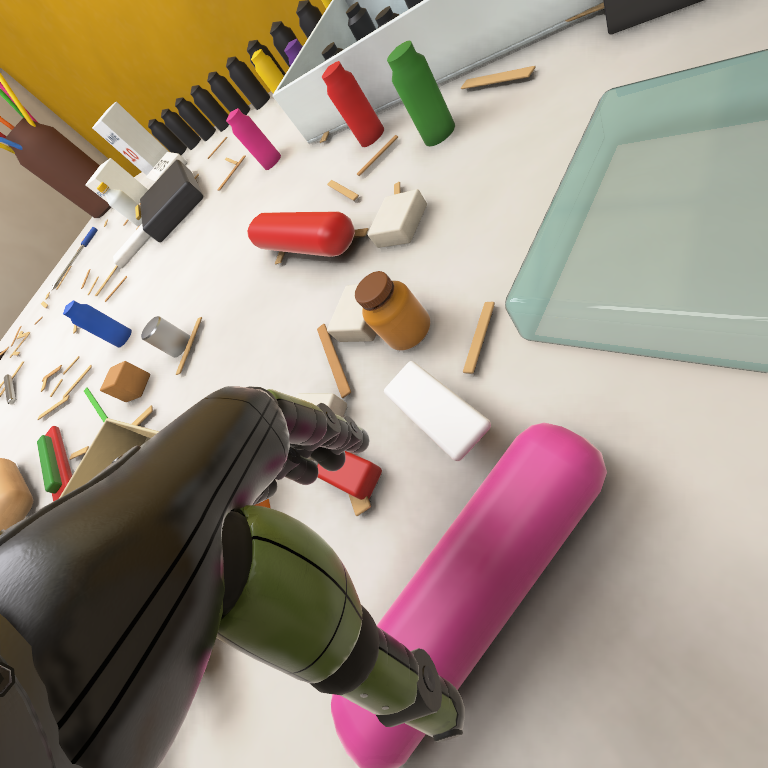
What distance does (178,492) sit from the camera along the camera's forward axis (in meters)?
0.08

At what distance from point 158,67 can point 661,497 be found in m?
2.46

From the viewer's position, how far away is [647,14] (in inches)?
16.49

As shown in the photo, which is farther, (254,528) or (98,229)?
(98,229)

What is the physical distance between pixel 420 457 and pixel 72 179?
1879 mm

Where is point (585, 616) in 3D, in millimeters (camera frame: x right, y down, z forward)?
(108, 125, 224)

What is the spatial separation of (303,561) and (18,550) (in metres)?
0.05

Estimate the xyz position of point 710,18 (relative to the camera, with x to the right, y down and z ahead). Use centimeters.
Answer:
(29.8, -33.3, 38.0)

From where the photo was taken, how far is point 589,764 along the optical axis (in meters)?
0.20

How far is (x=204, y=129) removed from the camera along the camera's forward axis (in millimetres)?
1254

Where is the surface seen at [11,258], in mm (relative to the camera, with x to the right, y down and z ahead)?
(-1987, -669, 2224)

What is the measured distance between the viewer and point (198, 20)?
1.60 meters

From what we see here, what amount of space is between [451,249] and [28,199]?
2.85 m

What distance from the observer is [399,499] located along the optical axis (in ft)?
1.05

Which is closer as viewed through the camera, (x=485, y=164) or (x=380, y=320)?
(x=380, y=320)

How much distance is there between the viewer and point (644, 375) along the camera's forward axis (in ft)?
0.87

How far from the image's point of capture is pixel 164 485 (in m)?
0.08

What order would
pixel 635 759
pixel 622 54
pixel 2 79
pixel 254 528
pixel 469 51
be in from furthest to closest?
pixel 2 79, pixel 469 51, pixel 622 54, pixel 635 759, pixel 254 528

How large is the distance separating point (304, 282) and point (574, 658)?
1.579ft

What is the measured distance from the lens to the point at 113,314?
37.51 inches

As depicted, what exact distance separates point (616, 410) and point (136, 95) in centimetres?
263.9

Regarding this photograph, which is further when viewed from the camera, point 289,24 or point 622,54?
point 289,24

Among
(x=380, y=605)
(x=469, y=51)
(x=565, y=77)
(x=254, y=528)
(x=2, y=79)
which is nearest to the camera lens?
(x=254, y=528)
